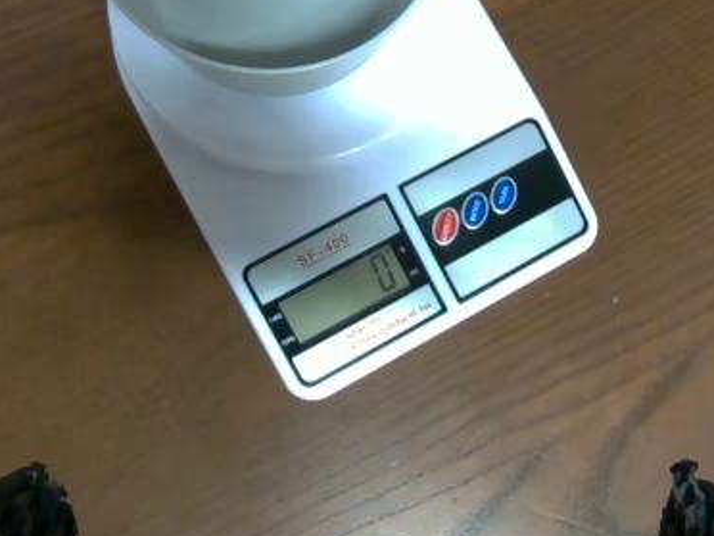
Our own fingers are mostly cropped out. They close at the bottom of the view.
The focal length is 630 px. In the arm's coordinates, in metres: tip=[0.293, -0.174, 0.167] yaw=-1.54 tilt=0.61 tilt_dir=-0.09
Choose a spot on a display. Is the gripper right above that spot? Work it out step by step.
Display: at (371, 281)
Spot straight below the gripper: (332, 433)
Gap right in the image ~ 0.015 m
Gap up in the image ~ 0.063 m
Image right, in the arm's axes = (cos(yaw), sin(yaw)) = (cos(-1.54), sin(-1.54)) = (0.031, -1.000)
Image up, in the arm's axes = (-sin(yaw), cos(yaw)) = (1.000, 0.031)
Move = gap right * image right + gap up * image up = 0.015 * (0.031, -1.000) + 0.063 * (1.000, 0.031) = (0.063, -0.013) m
Target = tip + move = (0.293, -0.174) + (0.063, -0.013) = (0.356, -0.187) m
Length of the move = sqrt(0.063**2 + (-0.013)**2) = 0.064 m
Lined up (within 0.02 m)? 0.064 >= 0.02, so no
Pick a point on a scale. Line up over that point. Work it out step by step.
Scale: at (384, 194)
Spot straight below the gripper: (332, 433)
Gap right in the image ~ 0.020 m
Gap up in the image ~ 0.098 m
Image right, in the arm's axes = (cos(yaw), sin(yaw)) = (cos(-1.54), sin(-1.54)) = (0.031, -1.000)
Image up, in the arm's axes = (-sin(yaw), cos(yaw)) = (1.000, 0.031)
Move = gap right * image right + gap up * image up = 0.020 * (0.031, -1.000) + 0.098 * (1.000, 0.031) = (0.099, -0.017) m
Target = tip + move = (0.293, -0.174) + (0.099, -0.017) = (0.392, -0.191) m
Length of the move = sqrt(0.099**2 + (-0.017)**2) = 0.100 m
Lined up before the move (within 0.02 m)? 0.100 >= 0.02, so no
